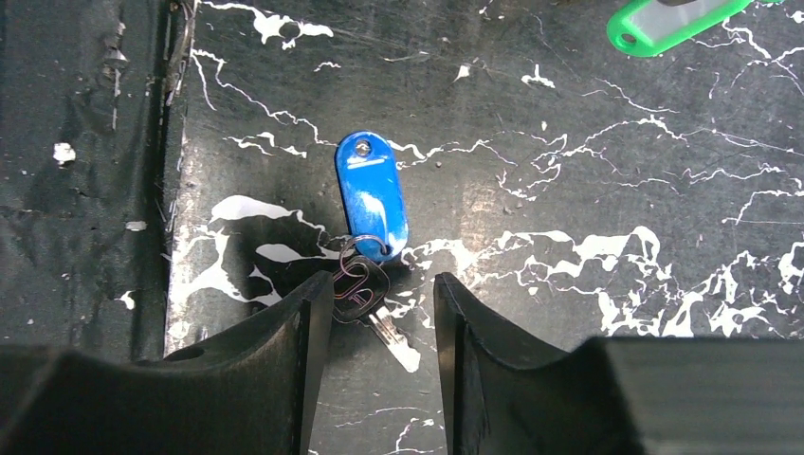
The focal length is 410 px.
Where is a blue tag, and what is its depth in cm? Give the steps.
Position in the image: (364, 155)
Edge pixels: (358, 132), (386, 259)
Span in the image = √((386 - 358)² + (259 - 132)²) = 130 px
Physical span ≈ 4.9 cm
Distance = focal length · physical span / span in the image = 410 · 4.9 / 130 = 15.5 cm
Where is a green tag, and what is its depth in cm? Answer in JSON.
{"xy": [651, 24], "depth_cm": 13.3}
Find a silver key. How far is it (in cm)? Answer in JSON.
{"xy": [377, 318], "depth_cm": 16.3}
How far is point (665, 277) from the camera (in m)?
0.207
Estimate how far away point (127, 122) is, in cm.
13.3
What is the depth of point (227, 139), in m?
0.140
